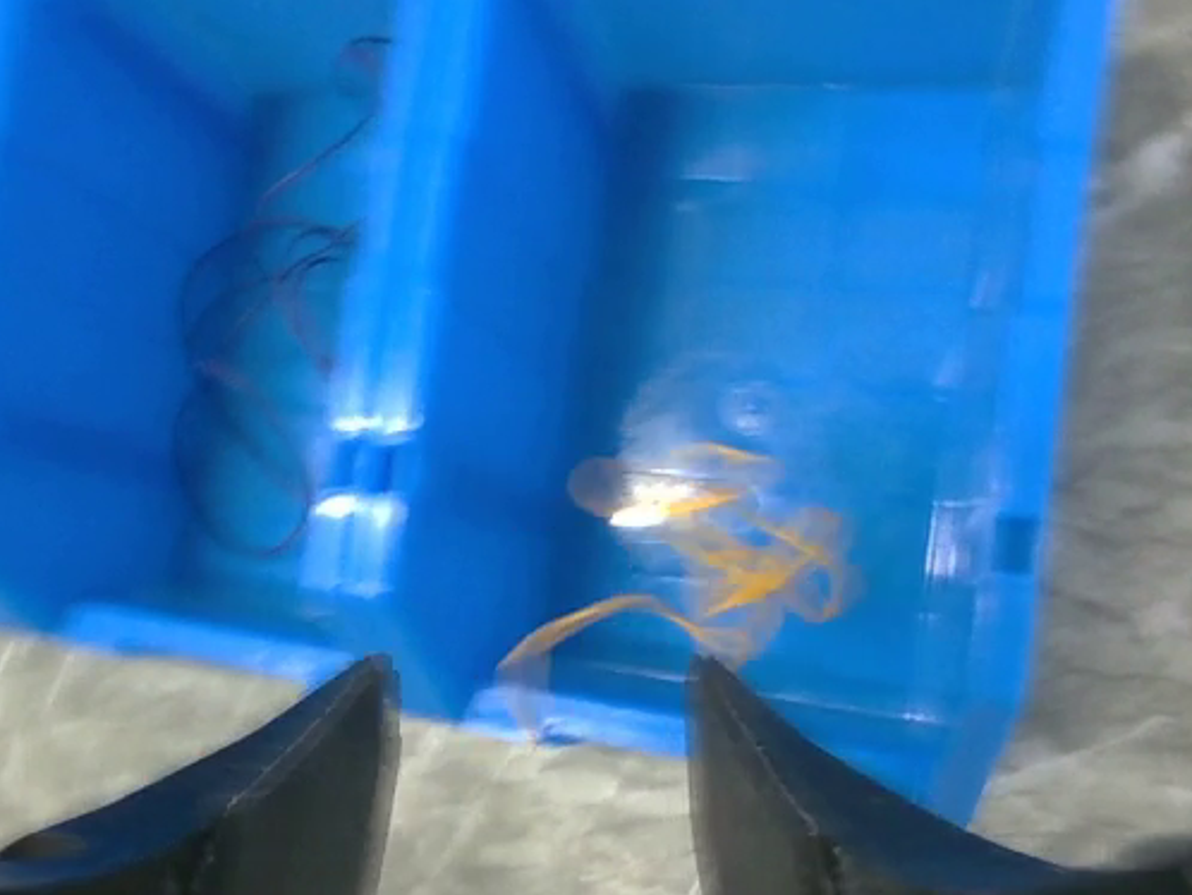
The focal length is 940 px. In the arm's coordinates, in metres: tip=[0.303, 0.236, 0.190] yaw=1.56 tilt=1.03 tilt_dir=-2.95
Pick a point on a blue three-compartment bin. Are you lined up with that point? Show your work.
Blue three-compartment bin: pixel (771, 223)
Where the gripper would land if lowered straight down: (728, 674)
Offset right in the picture: about 0.018 m
Offset up in the picture: about 0.148 m
Picture right, in the arm's axes = (cos(yaw), sin(yaw)) = (cos(1.56), sin(1.56)) = (0.011, 1.000)
Picture up, in the arm's axes = (-sin(yaw), cos(yaw)) = (-1.000, 0.011)
Move = offset right * picture right + offset up * picture up = 0.018 * (0.011, 1.000) + 0.148 * (-1.000, 0.011) = (-0.148, 0.020) m
New position = tip + move = (0.303, 0.236) + (-0.148, 0.020) = (0.155, 0.256) m
Distance to move = sqrt((-0.148)^2 + 0.020^2) = 0.149 m
Lined up (within 0.02 m)? 0.149 >= 0.02, so no
